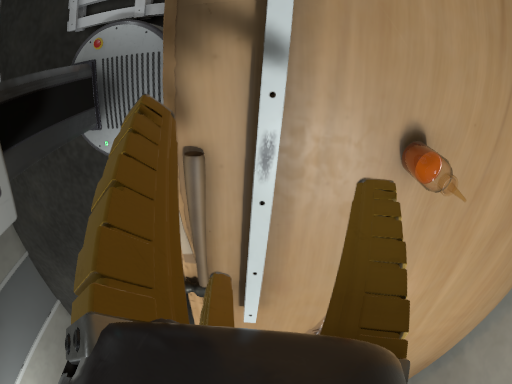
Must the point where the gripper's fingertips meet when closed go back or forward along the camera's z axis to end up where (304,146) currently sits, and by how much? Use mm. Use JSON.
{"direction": "forward", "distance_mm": 163}

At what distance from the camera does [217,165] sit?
31.5 cm

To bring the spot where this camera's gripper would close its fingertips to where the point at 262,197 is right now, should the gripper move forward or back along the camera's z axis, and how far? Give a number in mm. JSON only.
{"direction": "forward", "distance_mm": 156}

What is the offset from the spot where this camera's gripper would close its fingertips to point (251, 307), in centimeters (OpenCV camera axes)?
(-0.5, 20.5, 27.6)

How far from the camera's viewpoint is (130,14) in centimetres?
75.1

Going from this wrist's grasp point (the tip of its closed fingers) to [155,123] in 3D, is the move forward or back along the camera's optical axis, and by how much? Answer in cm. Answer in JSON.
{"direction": "back", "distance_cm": 4.8}

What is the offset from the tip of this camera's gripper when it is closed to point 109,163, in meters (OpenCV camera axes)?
(-0.045, -0.016, -0.065)

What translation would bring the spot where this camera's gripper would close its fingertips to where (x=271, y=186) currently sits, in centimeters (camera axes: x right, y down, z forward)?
(2.1, -1.3, 14.8)

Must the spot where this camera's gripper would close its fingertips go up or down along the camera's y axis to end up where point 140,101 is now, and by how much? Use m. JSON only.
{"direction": "up", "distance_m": 0.044}

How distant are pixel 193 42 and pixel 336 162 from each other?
0.23 m

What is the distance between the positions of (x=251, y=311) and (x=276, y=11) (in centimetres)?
46.0

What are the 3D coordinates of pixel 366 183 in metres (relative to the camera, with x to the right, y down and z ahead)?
(0.057, -0.004, 0.116)

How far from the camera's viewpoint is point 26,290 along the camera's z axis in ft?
5.29

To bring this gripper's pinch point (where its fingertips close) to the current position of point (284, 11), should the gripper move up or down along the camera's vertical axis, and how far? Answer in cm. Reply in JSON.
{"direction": "up", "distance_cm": 17.9}

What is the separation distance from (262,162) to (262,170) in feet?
0.03

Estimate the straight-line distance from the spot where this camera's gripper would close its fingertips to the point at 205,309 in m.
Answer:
0.07

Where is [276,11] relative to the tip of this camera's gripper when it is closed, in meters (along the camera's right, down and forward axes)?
(0.023, -0.178, 0.051)

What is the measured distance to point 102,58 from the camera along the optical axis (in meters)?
0.69

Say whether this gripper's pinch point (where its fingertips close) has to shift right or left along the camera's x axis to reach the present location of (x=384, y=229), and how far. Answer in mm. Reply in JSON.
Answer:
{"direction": "right", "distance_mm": 53}

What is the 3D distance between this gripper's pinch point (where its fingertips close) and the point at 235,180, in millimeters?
193
